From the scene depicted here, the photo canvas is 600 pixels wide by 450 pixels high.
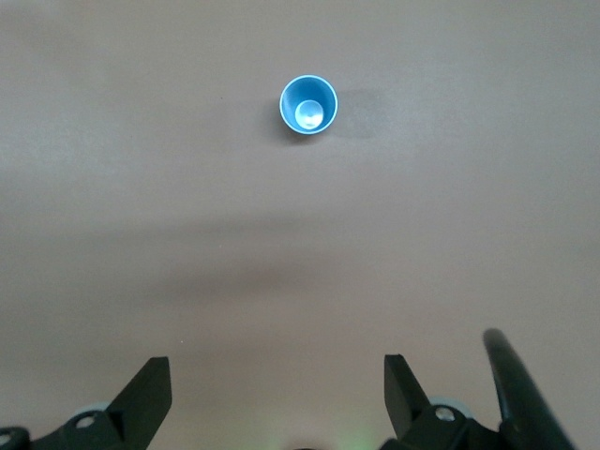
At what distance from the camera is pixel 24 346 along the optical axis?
2.203ft

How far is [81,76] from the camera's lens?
57.5cm

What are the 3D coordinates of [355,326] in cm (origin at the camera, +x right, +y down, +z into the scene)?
(9.3, 17.4, 63.0)

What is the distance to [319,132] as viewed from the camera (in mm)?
576

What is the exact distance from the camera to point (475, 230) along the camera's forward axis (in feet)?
1.933

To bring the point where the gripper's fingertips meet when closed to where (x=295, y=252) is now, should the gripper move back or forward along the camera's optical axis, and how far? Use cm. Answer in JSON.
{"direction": "forward", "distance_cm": 44.8}

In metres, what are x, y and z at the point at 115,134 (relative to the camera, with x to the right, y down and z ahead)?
(-0.305, -0.150, 0.589)

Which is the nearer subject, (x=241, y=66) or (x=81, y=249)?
(x=241, y=66)

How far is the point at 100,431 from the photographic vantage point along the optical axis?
0.099 metres

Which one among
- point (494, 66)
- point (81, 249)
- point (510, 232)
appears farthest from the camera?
point (81, 249)

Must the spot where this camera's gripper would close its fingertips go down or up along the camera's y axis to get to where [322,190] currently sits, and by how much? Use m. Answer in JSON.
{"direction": "up", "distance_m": 0.118}

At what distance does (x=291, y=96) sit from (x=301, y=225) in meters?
0.203

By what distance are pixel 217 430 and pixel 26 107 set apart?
2.157 feet

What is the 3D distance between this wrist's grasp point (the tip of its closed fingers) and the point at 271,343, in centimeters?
50.3

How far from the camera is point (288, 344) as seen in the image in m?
0.642

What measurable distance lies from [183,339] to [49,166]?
1.228ft

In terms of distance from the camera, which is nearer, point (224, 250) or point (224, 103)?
point (224, 103)

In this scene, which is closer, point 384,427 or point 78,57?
point 78,57

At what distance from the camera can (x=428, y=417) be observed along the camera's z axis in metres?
0.103

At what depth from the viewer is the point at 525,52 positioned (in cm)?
53.9

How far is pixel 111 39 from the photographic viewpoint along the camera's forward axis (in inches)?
22.19

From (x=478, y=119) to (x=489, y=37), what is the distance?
120 mm

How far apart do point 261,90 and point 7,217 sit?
49.5 cm

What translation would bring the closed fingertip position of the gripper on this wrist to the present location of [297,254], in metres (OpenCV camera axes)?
(0.003, -0.013, 0.448)

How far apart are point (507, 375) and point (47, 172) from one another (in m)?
0.705

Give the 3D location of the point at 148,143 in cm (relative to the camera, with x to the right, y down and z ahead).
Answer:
(-25.1, -13.5, 59.0)

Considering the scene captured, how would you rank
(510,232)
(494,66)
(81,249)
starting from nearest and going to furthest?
(494,66)
(510,232)
(81,249)
